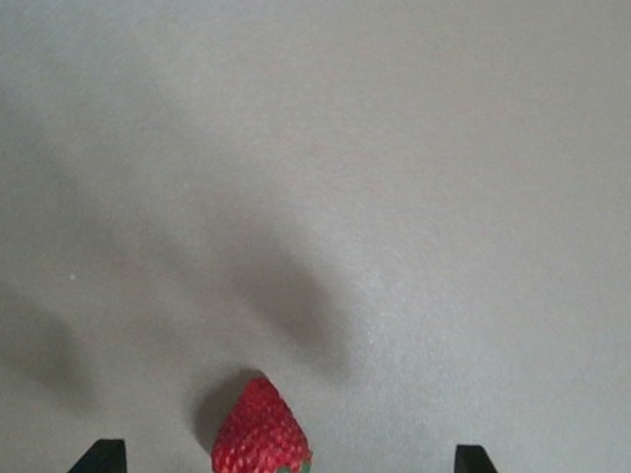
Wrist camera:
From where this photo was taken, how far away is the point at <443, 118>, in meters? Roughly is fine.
0.19m.
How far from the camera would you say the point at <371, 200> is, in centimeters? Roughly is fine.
18cm.
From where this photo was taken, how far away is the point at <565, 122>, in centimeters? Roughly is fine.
19cm.
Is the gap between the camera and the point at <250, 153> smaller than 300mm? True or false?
True.
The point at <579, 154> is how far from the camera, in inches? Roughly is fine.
8in.
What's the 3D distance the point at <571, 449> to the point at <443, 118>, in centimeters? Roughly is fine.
14cm.
